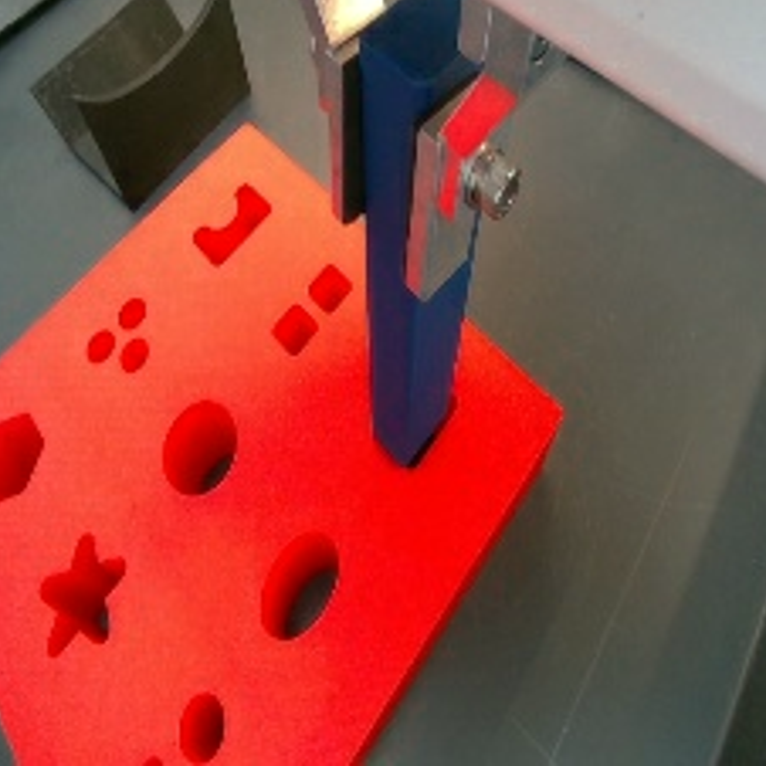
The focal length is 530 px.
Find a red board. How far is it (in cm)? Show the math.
Position in the image: (116, 598)
Endpoints: (20, 339), (401, 686)
Apparent size = √((401 − 20)² + (686 − 339)²) = 515 px
Physical size ≈ 23.3 cm
Distance from the camera = focal length × physical size ÷ apparent size = 530 × 23.3 ÷ 515 = 24.0 cm
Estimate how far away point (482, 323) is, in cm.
31.8
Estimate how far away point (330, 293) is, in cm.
28.9
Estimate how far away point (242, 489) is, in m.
0.237
